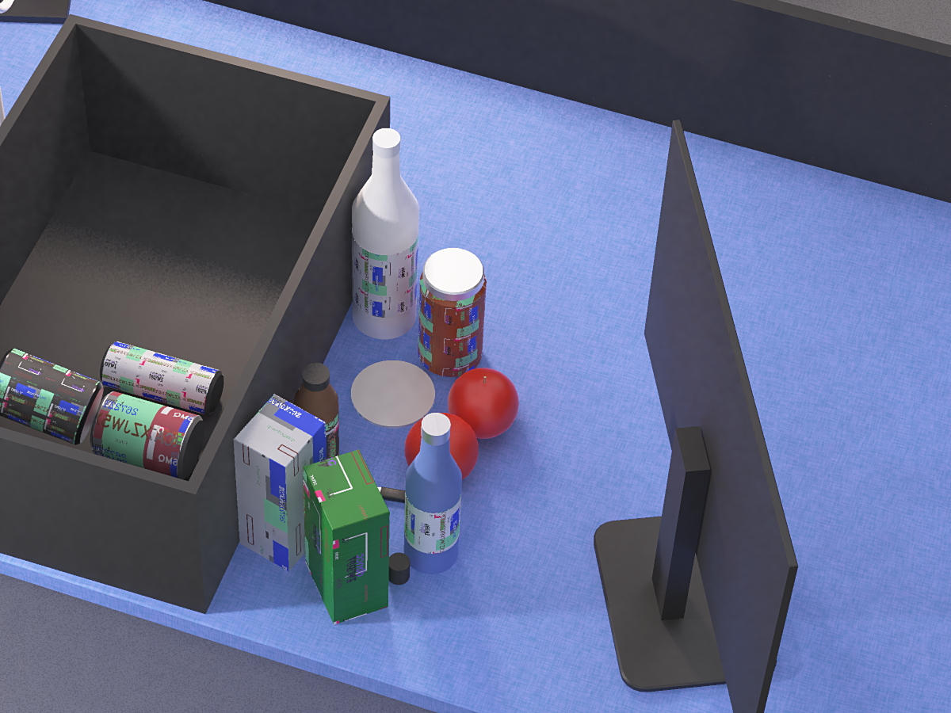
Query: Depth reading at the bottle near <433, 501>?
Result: Looks like 2.73 m.
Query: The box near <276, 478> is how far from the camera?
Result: I'd say 2.71 m.
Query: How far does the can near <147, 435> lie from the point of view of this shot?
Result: Approximately 2.85 m.
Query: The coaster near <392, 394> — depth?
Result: 2.99 m from the camera.
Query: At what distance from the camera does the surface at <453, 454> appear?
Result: Maybe 2.86 m.
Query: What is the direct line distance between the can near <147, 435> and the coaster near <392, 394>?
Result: Just about 0.30 m.
